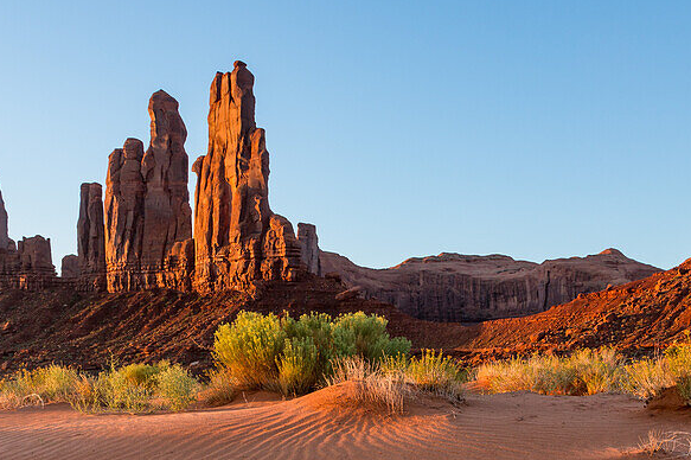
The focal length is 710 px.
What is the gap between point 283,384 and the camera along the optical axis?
502 inches

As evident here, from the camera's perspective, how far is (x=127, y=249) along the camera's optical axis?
5448cm

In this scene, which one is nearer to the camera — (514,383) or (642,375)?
(642,375)

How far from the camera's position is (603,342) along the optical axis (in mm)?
28428

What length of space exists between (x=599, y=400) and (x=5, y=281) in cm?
6104

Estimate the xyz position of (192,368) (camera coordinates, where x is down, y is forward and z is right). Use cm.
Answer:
(650, 3389, -696)

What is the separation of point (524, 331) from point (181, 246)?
84.4ft

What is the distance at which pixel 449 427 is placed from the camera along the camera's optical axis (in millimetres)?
7790

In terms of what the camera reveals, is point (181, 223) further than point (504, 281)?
No

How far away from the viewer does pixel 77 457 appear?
304 inches

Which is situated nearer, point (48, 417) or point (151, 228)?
point (48, 417)

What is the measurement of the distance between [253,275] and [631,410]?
3584 centimetres

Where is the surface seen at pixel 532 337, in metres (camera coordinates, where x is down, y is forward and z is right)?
(5.24, 33.23, 9.12)

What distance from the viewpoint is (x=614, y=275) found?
2585 inches

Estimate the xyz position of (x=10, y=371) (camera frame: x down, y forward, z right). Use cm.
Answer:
(719, 3767, -1641)

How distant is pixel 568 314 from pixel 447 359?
26.3 m

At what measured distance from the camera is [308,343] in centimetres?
1308

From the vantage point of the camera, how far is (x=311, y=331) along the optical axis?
45.9 feet

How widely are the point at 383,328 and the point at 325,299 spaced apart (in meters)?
24.7

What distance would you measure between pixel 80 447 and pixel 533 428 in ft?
16.8

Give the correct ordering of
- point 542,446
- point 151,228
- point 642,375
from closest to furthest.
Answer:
1. point 542,446
2. point 642,375
3. point 151,228

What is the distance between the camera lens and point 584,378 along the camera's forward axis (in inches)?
509

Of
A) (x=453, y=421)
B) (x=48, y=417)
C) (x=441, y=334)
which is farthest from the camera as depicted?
(x=441, y=334)
